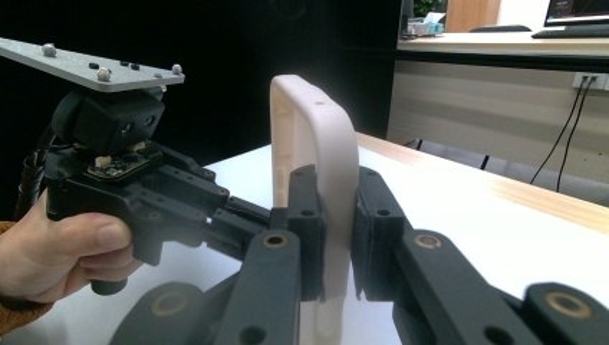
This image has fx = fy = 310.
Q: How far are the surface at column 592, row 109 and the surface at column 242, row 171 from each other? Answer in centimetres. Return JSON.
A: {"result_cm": 128.0}
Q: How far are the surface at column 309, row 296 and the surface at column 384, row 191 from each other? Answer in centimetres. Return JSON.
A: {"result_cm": 3.5}
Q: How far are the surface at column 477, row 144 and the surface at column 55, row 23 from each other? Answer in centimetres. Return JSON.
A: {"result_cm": 168.5}
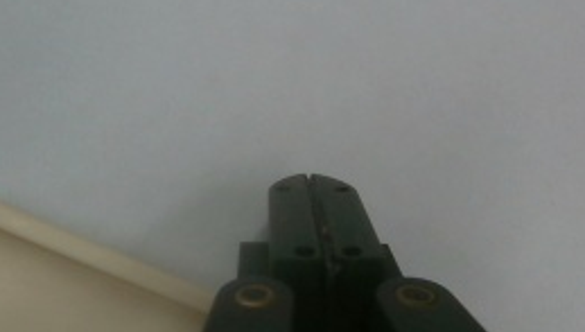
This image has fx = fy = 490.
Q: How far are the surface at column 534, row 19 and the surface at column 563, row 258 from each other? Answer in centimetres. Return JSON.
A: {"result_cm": 8.0}
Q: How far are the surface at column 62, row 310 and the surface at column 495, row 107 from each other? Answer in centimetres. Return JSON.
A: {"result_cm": 12.6}
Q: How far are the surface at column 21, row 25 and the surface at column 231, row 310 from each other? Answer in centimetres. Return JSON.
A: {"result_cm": 8.6}
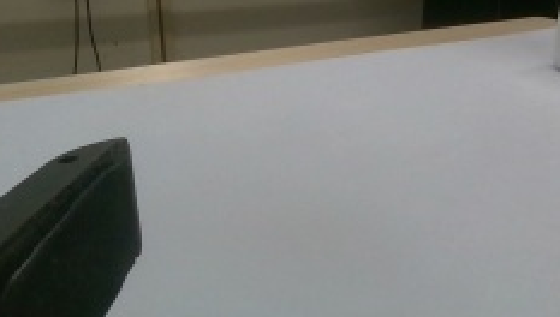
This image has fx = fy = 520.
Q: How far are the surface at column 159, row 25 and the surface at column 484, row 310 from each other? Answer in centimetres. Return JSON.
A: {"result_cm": 141.8}
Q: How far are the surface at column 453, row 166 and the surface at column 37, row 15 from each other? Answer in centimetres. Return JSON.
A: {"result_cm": 128.8}
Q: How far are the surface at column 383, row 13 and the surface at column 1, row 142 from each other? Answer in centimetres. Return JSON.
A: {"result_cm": 165.2}
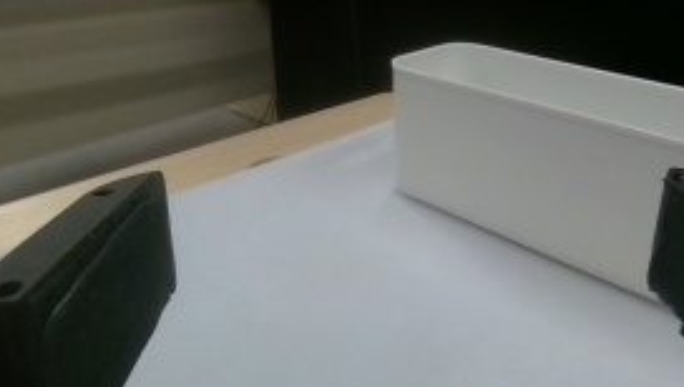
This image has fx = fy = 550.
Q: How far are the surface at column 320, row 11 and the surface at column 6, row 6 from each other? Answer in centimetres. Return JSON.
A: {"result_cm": 70.4}
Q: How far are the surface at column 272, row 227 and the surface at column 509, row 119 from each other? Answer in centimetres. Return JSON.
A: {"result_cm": 15.7}
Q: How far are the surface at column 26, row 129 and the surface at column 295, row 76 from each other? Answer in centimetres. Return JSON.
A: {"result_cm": 66.6}
